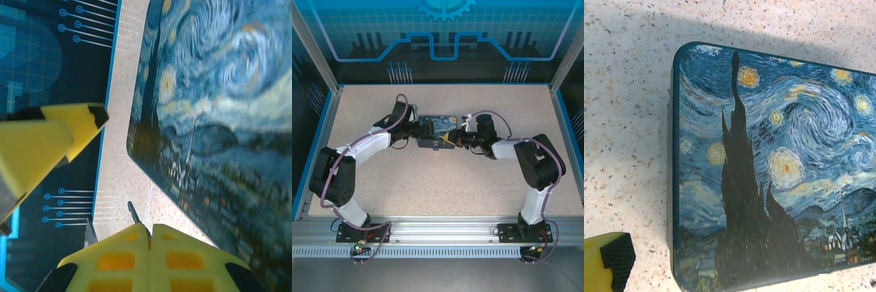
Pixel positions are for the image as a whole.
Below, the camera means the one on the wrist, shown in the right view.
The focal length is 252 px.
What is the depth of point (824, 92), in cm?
16.0
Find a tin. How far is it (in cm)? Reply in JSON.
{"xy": [789, 174], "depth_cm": 14.2}
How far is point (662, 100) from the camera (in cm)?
19.4
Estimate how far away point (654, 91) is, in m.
0.193
